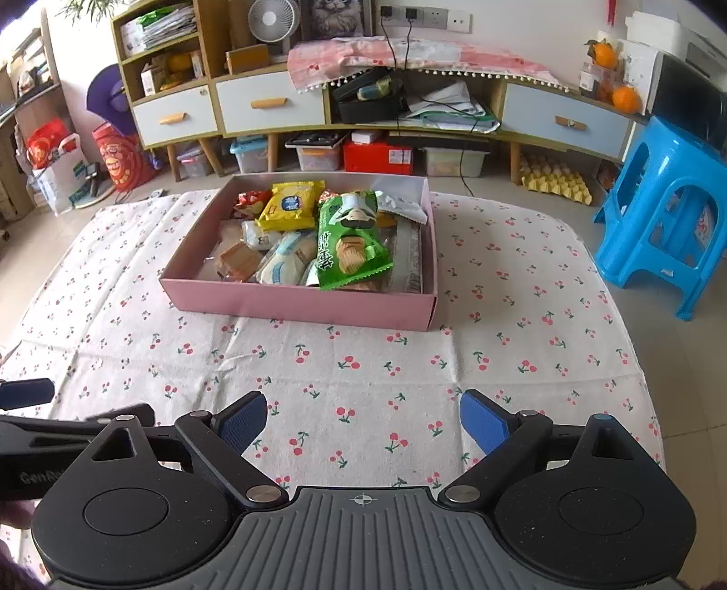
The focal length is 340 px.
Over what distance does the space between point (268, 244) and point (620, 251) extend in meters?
0.871

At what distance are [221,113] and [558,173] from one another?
1.250 metres

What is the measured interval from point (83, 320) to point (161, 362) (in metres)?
0.163

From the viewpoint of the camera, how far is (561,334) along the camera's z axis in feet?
0.939

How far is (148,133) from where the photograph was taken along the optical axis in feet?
3.231

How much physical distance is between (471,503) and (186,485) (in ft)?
0.180

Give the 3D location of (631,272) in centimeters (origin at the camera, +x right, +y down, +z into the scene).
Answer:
(72.2, -10.9, 70.4)

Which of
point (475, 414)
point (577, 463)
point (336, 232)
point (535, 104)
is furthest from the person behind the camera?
point (535, 104)

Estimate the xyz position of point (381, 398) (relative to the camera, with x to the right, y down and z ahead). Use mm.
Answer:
(13, 65, 255)

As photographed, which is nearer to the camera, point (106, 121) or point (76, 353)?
point (76, 353)

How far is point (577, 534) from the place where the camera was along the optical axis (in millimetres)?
39

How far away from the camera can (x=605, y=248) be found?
76.9 centimetres

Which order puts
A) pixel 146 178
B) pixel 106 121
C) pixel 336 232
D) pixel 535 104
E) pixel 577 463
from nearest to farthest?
pixel 577 463 → pixel 336 232 → pixel 535 104 → pixel 106 121 → pixel 146 178

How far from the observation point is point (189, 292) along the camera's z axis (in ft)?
0.933

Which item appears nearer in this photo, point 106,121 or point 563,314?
point 563,314

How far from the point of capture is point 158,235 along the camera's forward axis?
0.400 meters

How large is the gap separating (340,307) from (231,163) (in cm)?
120.1

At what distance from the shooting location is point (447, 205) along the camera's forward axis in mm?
419

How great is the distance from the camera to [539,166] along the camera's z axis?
1.087 meters

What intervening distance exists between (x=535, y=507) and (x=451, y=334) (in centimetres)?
24.8

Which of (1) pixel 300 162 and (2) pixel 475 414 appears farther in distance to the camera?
(1) pixel 300 162

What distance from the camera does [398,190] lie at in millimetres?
397

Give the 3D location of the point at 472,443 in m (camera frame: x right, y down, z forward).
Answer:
(0.079, 0.096, 0.228)
